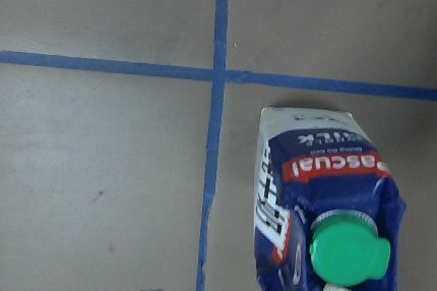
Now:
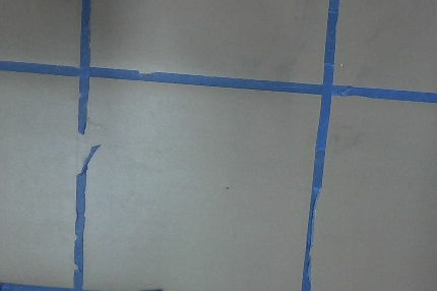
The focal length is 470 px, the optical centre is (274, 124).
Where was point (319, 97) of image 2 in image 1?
[209, 84]
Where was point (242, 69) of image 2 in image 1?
[111, 48]
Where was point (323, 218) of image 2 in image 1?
[218, 228]
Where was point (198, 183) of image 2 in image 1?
[64, 187]
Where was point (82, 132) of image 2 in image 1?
out of view
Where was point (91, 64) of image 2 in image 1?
out of view
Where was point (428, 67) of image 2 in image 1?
[344, 49]
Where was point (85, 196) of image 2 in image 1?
out of view
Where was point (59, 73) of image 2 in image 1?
out of view
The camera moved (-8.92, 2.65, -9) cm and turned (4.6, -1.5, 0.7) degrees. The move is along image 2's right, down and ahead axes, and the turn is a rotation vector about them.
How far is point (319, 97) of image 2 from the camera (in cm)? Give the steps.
In image 1: (209, 84)
Lens distortion: small
With the camera's turn undone = (209, 84) rotated by (-4.6, 1.5, -0.7) degrees = (221, 123)
Parallax in x = 221 - 319 = -98 px
Pixels from centre = 221 - 274 = -53 px
Depth = (focal length × move right - pixels from centre × move ahead) / parallax = (470 × (-8.92) - (-53) × (-9)) / (-98) = (-4192.4 - 477) / (-98) = -4669.4 / (-98) = 47.6 cm
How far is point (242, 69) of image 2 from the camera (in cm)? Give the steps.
In image 1: (111, 48)
Lens distortion: small
With the camera's turn undone = (111, 48) rotated by (-4.6, 1.5, -0.7) degrees = (125, 89)
Parallax in x = 125 - 242 = -117 px
Pixels from centre = 125 - 274 = -149 px
Depth = (focal length × move right - pixels from centre × move ahead) / parallax = (470 × (-8.92) - (-149) × (-9)) / (-117) = (-4192.4 - 1341) / (-117) = -5533.4 / (-117) = 47.3 cm
